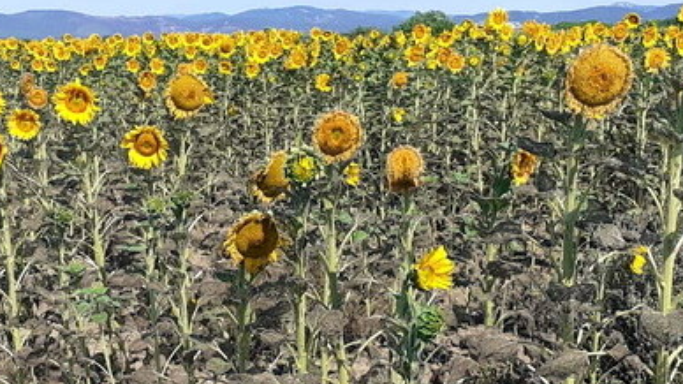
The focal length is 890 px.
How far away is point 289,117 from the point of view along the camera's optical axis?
11.2 meters

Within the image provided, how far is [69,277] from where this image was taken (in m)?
4.97

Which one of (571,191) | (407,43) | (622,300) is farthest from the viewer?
(407,43)

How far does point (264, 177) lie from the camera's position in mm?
3569

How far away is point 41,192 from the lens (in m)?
5.92

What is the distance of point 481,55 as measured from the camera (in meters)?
11.8

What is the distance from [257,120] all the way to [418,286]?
931 centimetres

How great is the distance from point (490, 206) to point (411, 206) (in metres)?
0.83

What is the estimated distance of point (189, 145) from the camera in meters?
8.19

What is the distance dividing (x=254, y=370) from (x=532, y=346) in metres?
1.33

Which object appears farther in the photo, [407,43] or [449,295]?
[407,43]

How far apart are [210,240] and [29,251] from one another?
144 centimetres

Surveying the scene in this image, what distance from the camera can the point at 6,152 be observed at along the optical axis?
5.74 m

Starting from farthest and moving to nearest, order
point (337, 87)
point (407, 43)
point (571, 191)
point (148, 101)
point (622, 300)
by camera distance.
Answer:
1. point (407, 43)
2. point (337, 87)
3. point (148, 101)
4. point (622, 300)
5. point (571, 191)

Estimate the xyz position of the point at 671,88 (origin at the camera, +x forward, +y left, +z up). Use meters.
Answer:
(3.13, -1.09, 0.34)

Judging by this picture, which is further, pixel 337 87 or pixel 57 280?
pixel 337 87

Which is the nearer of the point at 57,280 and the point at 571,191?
the point at 571,191

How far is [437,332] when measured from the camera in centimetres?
261

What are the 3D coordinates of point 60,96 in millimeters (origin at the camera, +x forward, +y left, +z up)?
(6371, 2037, 698)

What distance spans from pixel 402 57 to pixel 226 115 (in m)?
3.17

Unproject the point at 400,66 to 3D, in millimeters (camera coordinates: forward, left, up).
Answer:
(12234, -767, 1675)

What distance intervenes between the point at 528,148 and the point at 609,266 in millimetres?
1336

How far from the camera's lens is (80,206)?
6176 millimetres
